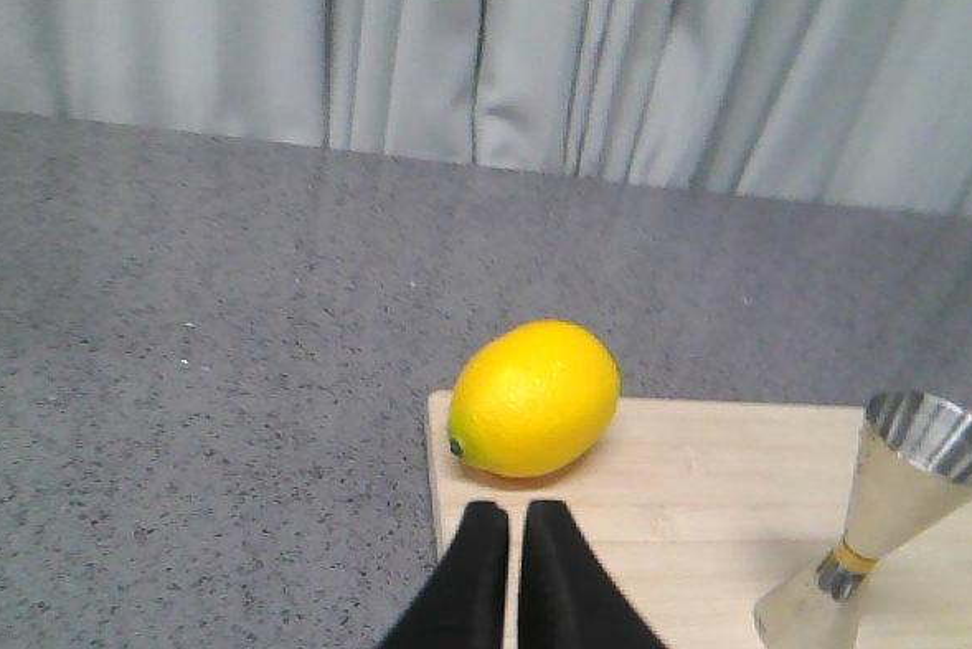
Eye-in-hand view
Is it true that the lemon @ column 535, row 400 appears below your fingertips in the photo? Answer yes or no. No.
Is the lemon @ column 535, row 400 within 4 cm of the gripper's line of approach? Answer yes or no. no
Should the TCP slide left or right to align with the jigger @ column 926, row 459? Right.
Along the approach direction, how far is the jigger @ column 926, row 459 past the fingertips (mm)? Roughly 155 mm.
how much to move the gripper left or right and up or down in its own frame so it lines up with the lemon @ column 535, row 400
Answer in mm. Right: 10 mm, then down: 78 mm.
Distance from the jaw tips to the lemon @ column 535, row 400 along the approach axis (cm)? Approx. 21.4 cm.
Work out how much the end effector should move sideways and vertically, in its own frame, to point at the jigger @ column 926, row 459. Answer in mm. Right: 146 mm, then down: 73 mm.
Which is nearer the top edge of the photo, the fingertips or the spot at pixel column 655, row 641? The fingertips.
